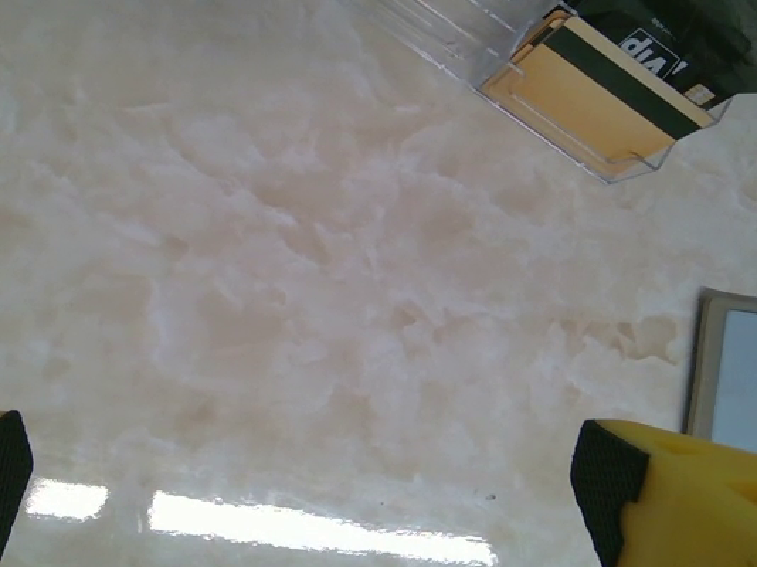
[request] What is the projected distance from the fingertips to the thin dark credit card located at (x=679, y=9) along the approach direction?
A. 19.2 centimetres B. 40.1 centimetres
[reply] A
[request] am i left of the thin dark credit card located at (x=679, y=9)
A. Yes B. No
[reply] A
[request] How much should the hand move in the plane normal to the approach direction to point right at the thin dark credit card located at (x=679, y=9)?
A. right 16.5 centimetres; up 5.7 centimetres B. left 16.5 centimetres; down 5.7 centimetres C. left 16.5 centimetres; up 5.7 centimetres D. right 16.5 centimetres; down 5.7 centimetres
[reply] A
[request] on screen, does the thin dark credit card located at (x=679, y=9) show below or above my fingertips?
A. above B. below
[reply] A
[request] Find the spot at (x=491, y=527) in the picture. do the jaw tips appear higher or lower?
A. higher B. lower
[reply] A
